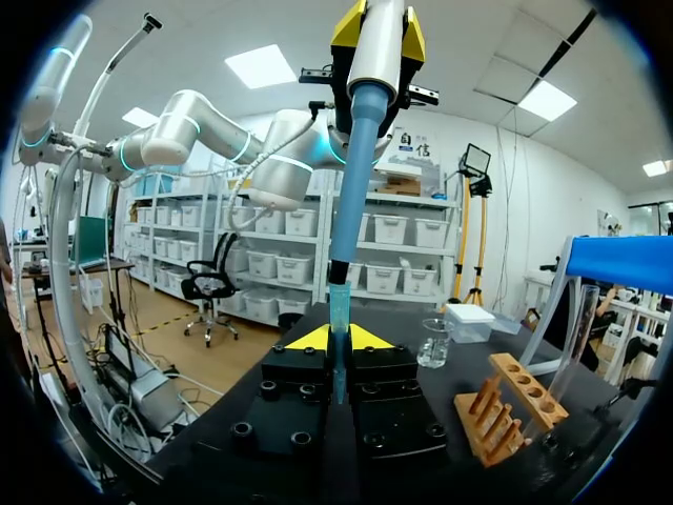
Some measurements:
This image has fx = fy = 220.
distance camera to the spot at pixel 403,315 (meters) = 0.66
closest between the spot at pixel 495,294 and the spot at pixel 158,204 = spot at pixel 495,294
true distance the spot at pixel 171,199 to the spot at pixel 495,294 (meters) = 4.58
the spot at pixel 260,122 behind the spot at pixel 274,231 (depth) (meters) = 0.58
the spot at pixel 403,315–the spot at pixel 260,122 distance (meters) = 2.99
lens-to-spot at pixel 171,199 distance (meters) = 2.59
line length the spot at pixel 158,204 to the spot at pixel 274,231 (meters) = 2.28
